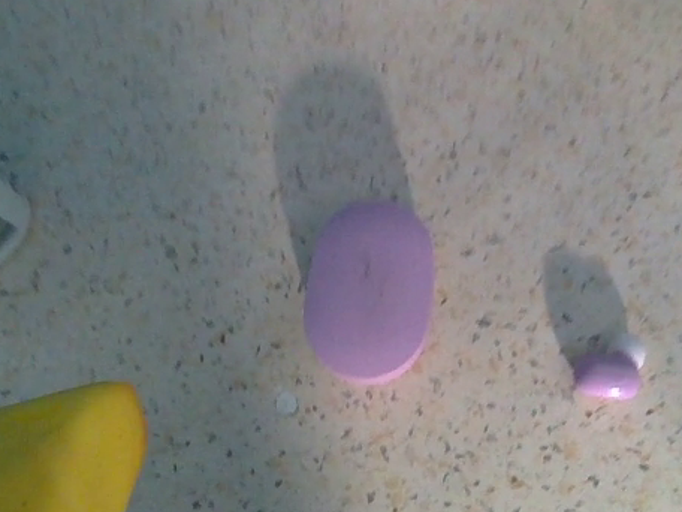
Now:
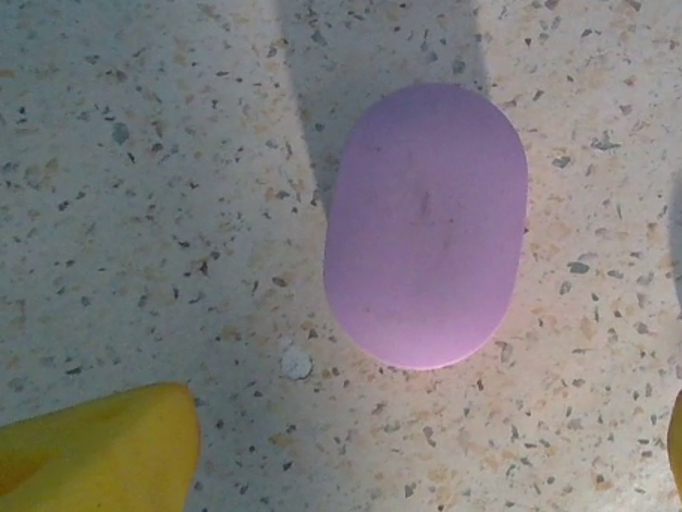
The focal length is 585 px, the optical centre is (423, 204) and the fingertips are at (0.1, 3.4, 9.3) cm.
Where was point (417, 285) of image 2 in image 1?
[364, 321]
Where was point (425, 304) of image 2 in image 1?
[370, 333]
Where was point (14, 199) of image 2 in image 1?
[94, 300]
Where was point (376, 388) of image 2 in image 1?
[344, 418]
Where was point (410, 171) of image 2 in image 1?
[357, 250]
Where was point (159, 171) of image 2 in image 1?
[194, 275]
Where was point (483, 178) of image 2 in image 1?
[404, 253]
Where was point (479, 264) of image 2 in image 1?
[403, 306]
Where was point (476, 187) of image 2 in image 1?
[399, 258]
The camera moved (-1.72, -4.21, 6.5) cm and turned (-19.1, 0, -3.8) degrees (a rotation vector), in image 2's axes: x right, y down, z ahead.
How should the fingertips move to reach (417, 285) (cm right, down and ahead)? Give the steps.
Match in image 1: (364, 321)
Lens distortion: small
With the camera's turn undone = (364, 321) rotated by (19.1, 0, 3.8) degrees = (363, 120)
Disparity in y = 120 - 285 = -165 px
Pixels from centre = 120 - 204 = -84 px
Depth = (focal length * move down - pixels from centre * move ahead) / disparity = (585 * (-4.21) - (-84) * 6.5) / (-165) = (-2462.85 - (-546)) / (-165) = -1916.85 / (-165) = 11.6 cm
Right of the camera = (x - centre x) * depth / focal length = (417 - 423) * 11.6 / 585 = -0.1 cm
Down from the camera = (y - centre y) * depth / focal length = (285 - 204) * 11.6 / 585 = 1.6 cm
Offset = (right, down, depth) - fingertips = (-0.1, 1.6, 11.6) - (0.1, 3.4, 9.3) = (-0.2, -1.8, 2.3) cm
Between the fingers? no
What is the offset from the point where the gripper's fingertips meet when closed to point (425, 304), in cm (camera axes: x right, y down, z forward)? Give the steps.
Match in image 1: (370, 333)
Lens distortion: small
With the camera's turn undone = (370, 333) rotated by (19.1, 0, 3.8) degrees = (369, 132)
Disparity in y = 132 - 304 = -172 px
Pixels from centre = 132 - 204 = -72 px
Depth = (focal length * move down - pixels from centre * move ahead) / disparity = (585 * (-4.21) - (-72) * 6.5) / (-172) = (-2462.85 - (-468)) / (-172) = -1994.85 / (-172) = 11.6 cm
Right of the camera = (x - centre x) * depth / focal length = (425 - 423) * 11.6 / 585 = 0.0 cm
Down from the camera = (y - centre y) * depth / focal length = (304 - 204) * 11.6 / 585 = 2.0 cm
Offset = (right, down, depth) - fingertips = (0.0, 2.0, 11.6) - (0.1, 3.4, 9.3) = (-0.1, -1.4, 2.3) cm
Between the fingers? no
